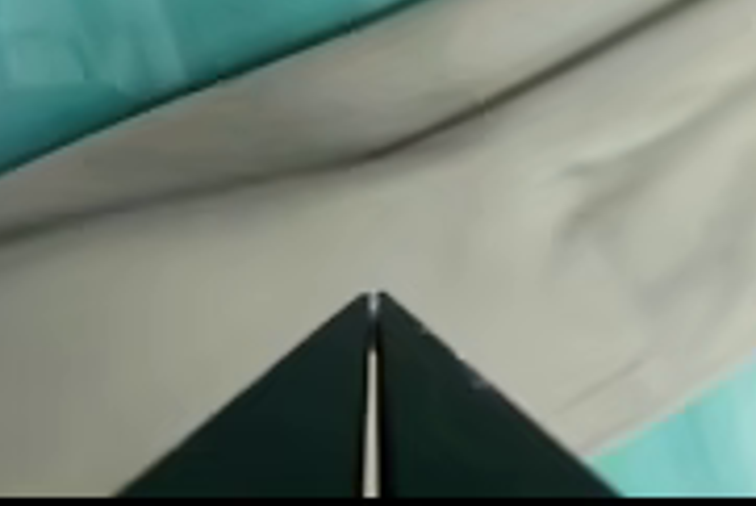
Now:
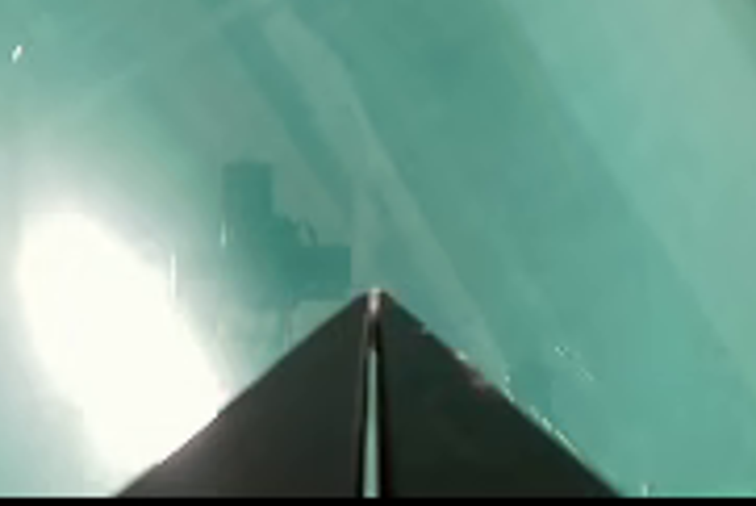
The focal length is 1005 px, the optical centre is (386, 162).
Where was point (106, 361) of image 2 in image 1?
out of view
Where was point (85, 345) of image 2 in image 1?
out of view
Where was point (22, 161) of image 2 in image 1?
out of view
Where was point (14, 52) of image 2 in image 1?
out of view
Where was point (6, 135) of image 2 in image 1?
out of view
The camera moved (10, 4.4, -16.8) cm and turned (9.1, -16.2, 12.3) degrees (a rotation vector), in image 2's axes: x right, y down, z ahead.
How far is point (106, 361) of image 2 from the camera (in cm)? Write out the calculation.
Match in image 1: out of view, so can't triangulate
Estimated depth ≈ 42.0 cm
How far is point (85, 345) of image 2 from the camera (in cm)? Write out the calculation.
Match in image 1: out of view, so can't triangulate
Estimated depth ≈ 42.0 cm
